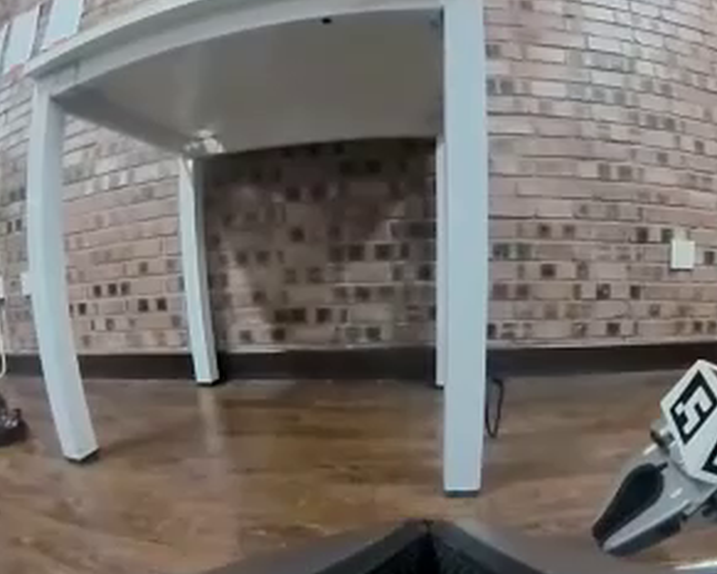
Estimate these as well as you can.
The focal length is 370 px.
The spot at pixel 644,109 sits 919 mm from the camera.
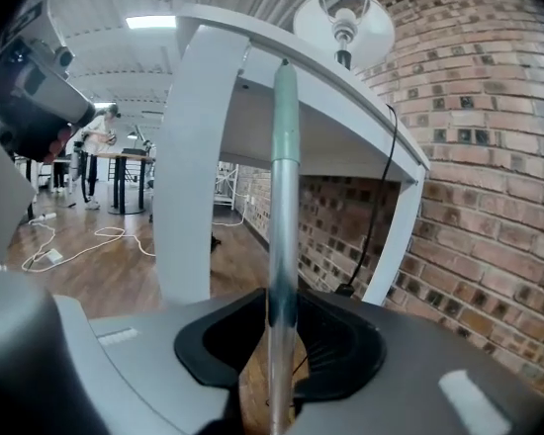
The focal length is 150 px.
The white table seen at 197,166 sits 109 mm from the camera.
